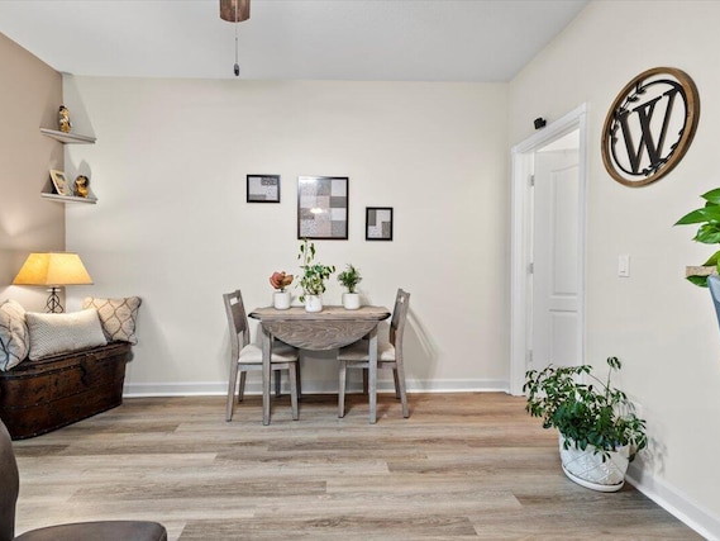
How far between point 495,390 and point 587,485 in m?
1.44

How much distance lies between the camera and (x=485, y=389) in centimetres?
341

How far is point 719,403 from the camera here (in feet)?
5.23

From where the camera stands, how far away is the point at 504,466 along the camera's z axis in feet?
7.08

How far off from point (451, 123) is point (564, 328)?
1878 mm

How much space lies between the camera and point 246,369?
8.97 ft

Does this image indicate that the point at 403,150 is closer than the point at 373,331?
No

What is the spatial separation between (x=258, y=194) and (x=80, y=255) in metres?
1.54

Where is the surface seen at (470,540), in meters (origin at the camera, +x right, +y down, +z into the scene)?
(0.43, 1.07, 1.59)

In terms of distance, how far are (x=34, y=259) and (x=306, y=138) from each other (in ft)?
7.09

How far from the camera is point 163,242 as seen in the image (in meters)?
3.20

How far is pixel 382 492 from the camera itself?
190cm

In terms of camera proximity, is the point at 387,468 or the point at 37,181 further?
the point at 37,181

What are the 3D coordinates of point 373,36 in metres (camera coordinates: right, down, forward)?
(0.09, -1.55, 2.63)

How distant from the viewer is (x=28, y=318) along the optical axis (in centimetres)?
246

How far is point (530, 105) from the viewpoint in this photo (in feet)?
9.93

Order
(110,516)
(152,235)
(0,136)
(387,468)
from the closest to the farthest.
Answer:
(110,516) < (387,468) < (0,136) < (152,235)

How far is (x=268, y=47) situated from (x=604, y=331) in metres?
2.76

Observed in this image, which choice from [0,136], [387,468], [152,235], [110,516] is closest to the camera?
[110,516]

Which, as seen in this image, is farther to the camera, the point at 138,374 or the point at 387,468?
the point at 138,374

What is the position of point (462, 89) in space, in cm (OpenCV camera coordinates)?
(85, -152, 337)

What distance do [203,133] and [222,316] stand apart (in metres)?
1.52

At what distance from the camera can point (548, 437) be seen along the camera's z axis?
8.29 feet
